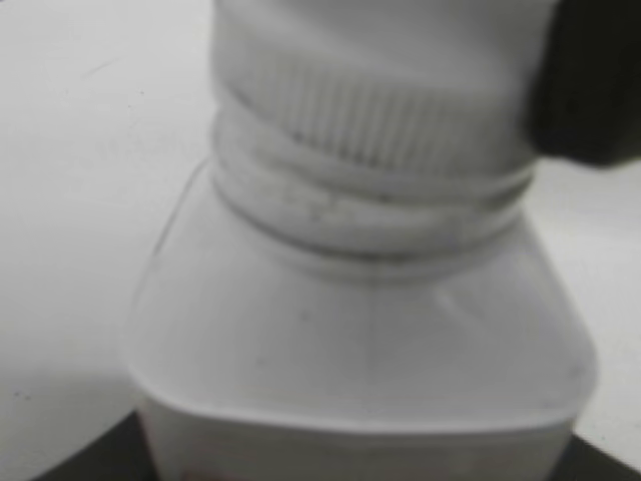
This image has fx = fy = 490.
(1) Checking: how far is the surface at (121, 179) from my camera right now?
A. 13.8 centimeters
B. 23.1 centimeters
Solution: B
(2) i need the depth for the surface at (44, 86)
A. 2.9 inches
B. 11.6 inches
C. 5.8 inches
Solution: B
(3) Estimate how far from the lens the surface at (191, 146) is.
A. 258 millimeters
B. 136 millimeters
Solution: A
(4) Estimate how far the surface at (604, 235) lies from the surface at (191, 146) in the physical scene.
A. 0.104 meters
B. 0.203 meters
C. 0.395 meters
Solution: B
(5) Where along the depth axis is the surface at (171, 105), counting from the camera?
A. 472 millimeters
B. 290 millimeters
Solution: B
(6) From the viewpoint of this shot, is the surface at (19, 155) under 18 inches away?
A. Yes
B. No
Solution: A
